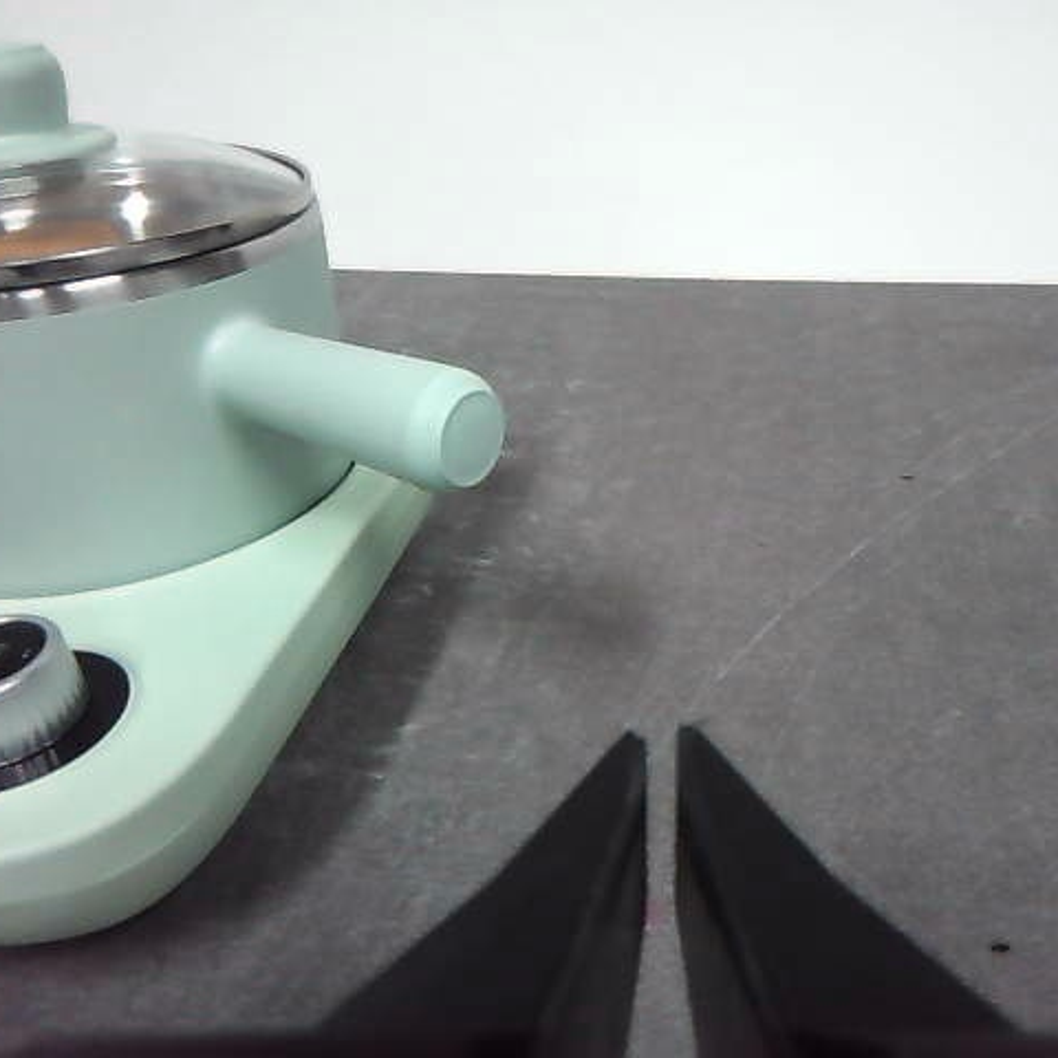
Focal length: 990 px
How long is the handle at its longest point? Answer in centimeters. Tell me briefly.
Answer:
8.9 cm.
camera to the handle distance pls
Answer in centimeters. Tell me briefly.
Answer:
Estimated at 25.0 cm.
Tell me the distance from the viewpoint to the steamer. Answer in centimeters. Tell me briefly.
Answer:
26.8 cm.
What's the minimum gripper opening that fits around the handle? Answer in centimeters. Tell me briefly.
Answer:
It's about 2.9 cm across.
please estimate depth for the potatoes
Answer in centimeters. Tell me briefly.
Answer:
25.1 cm, roughly.
